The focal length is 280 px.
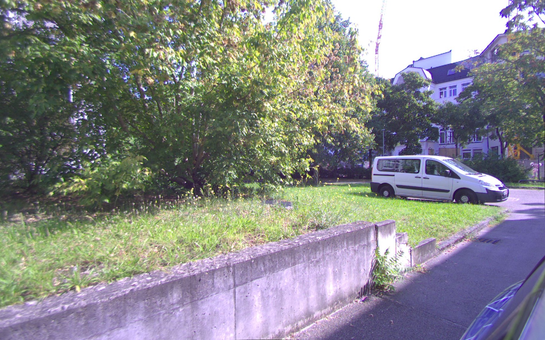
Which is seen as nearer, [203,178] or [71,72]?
[71,72]

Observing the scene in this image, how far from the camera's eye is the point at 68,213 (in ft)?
13.3

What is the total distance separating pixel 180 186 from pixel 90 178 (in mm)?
2388

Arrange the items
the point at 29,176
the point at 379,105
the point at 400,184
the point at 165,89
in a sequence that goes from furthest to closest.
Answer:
the point at 379,105 → the point at 400,184 → the point at 29,176 → the point at 165,89

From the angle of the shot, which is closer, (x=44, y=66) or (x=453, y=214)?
(x=44, y=66)

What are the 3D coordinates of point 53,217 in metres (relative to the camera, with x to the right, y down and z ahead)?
(-2.70, 0.61, 3.53)

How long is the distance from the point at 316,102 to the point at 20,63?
4.21 metres

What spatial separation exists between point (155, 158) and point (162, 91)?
119 centimetres

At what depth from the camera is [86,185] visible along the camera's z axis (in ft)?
11.4

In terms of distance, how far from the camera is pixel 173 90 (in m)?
4.55

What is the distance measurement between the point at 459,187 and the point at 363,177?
60.2 feet

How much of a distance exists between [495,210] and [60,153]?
10.5 meters

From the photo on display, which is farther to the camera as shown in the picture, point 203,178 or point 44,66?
point 203,178

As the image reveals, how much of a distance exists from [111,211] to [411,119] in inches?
1081

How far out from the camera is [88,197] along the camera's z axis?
143 inches

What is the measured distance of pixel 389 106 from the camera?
2814 cm

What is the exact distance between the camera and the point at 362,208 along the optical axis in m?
6.97

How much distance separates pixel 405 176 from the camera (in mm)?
11764

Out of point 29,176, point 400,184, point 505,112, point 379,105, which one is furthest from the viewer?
point 379,105

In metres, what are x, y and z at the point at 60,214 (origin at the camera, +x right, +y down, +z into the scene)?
(-2.93, 0.64, 3.97)

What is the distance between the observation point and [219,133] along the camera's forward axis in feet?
15.1

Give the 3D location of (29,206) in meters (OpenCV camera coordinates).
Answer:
(-4.00, 0.64, 4.70)

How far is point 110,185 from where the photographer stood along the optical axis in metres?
3.65
